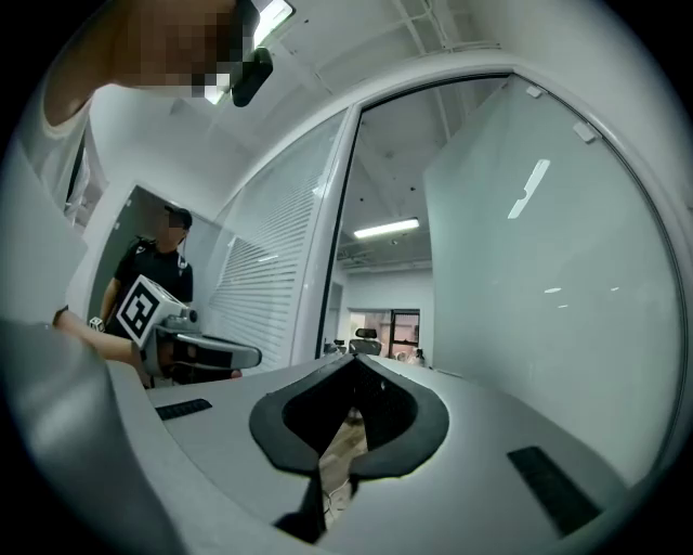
Seen from the camera, the spot at column 324, row 304 lies at a depth of 15 in.
The distance separating the spot at column 208, row 226 and the spot at column 224, row 298 is roughly 68 in.
Given the spot at column 352, row 142 and the spot at column 327, row 183, the farther one from the lens is the spot at column 352, row 142.
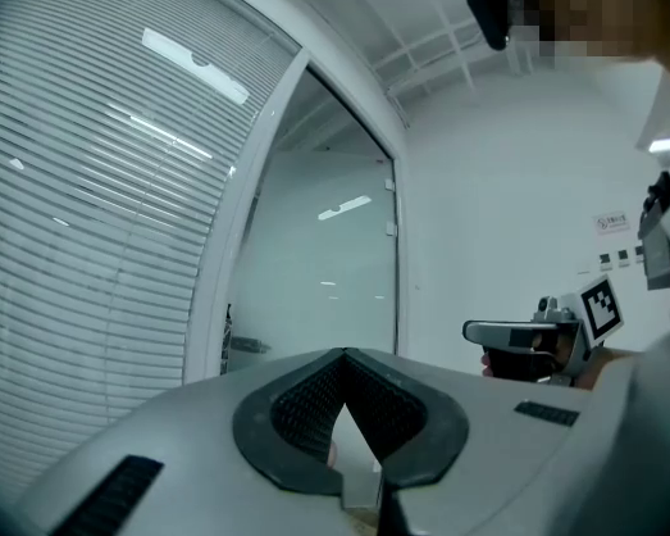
Seen from the camera, the spot at column 496, row 146 lies at a depth of 43 in.
The distance separating the spot at column 478, row 218 and the spot at column 496, row 146 is roughly 27 in.
Given the spot at column 181, row 336 and the spot at column 425, row 341, the farther one from the lens is the spot at column 425, row 341.
